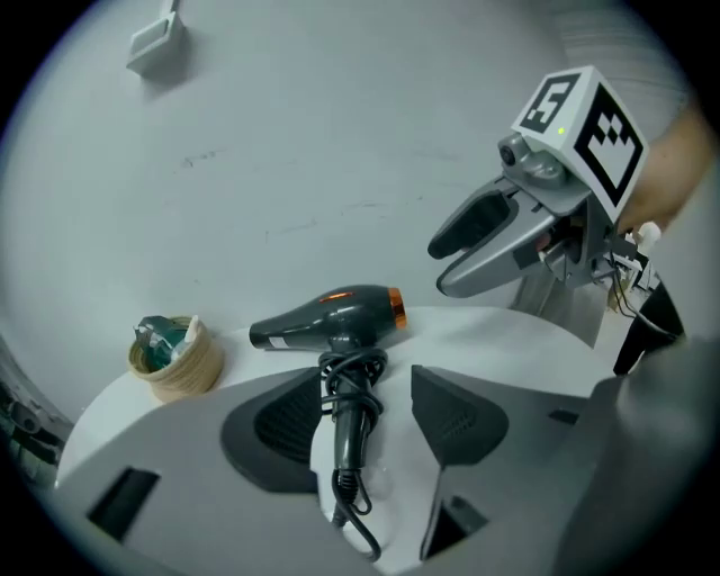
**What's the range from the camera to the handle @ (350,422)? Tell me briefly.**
The camera is 124 mm from the handle @ (350,422).

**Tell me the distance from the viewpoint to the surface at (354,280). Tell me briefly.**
About 350 mm.

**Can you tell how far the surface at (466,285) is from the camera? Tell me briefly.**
The camera is 112 mm from the surface at (466,285).

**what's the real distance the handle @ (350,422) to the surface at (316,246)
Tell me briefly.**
Best guess: 264 mm.

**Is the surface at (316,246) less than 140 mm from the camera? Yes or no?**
No

